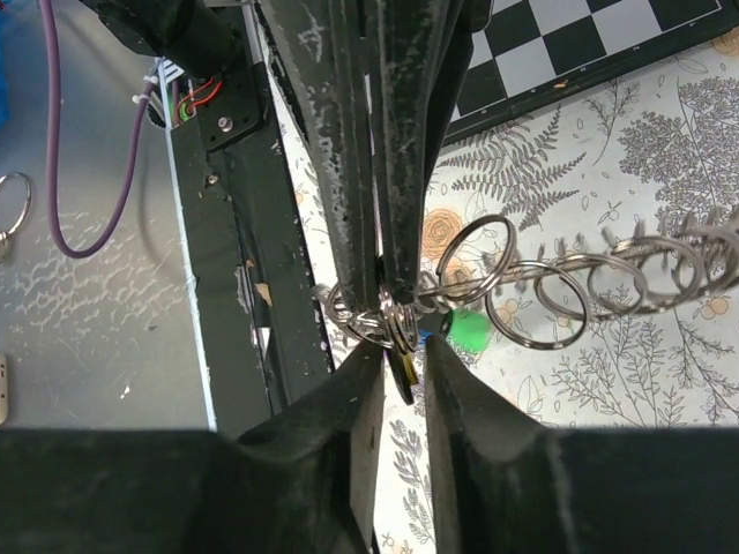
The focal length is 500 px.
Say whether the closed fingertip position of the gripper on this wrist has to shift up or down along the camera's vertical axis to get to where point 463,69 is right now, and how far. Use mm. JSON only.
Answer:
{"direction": "up", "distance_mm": 76}

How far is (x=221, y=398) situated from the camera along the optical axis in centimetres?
44.3

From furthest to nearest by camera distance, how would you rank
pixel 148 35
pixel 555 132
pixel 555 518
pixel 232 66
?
pixel 232 66 > pixel 148 35 > pixel 555 132 > pixel 555 518

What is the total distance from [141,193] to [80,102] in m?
0.179

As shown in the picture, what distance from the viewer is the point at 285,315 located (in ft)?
1.414

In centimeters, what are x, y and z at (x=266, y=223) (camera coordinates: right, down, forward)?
(-9.2, -4.8, 45.8)

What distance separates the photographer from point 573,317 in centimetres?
32.5

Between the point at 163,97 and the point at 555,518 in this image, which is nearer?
the point at 555,518

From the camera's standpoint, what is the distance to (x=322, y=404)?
0.092 meters

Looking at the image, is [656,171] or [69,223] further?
[69,223]

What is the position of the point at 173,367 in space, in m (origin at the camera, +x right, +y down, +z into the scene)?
(-0.180, 0.084, 0.474)

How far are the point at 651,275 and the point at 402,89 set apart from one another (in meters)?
0.288

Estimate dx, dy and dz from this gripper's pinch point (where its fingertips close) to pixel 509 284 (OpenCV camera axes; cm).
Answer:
(9.0, -1.5, 20.3)

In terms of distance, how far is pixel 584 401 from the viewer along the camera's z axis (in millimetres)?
317

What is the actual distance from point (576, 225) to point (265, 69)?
1.097ft

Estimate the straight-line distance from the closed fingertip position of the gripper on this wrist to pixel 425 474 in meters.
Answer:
0.242

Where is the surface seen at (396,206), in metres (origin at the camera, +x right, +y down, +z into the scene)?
(0.005, -0.014, 0.096)

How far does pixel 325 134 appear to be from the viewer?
9.1 centimetres

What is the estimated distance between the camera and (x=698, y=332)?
0.295 metres

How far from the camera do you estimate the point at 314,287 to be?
421 millimetres

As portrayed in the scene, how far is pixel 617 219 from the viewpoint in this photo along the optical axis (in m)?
0.328

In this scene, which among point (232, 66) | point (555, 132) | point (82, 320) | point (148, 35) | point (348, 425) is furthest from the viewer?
point (82, 320)

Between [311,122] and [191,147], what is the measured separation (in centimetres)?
46.8

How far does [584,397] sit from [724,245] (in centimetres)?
13.0

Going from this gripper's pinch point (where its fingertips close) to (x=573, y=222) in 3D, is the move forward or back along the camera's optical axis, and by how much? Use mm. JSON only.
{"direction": "forward", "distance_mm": 192}

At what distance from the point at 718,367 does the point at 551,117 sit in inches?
8.04

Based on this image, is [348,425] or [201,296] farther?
[201,296]
